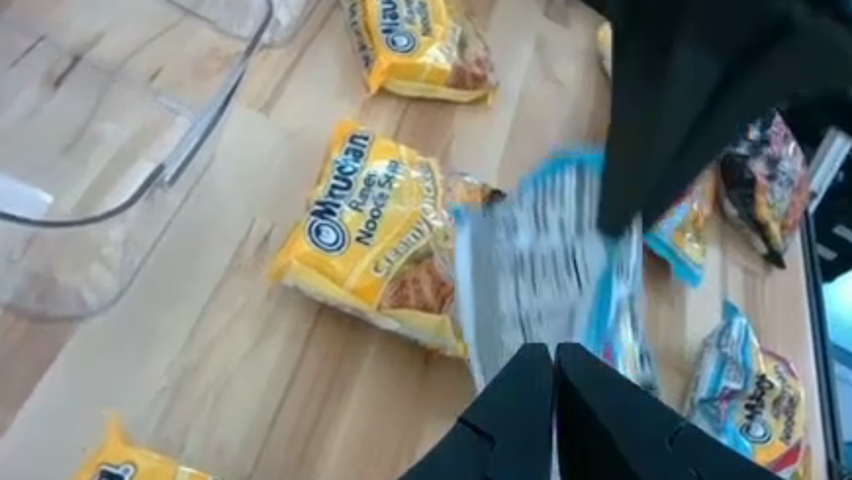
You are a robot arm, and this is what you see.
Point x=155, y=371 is 0.000 metres above the work surface.
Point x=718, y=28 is 0.249 metres above the work surface.
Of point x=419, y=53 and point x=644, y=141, point x=419, y=53 is lower.
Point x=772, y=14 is 0.257 metres above the work surface.
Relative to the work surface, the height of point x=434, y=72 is 0.028 metres.
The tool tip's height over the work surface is 0.233 metres.
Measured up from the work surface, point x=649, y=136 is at 0.223 metres.
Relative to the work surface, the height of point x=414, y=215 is 0.045 metres.
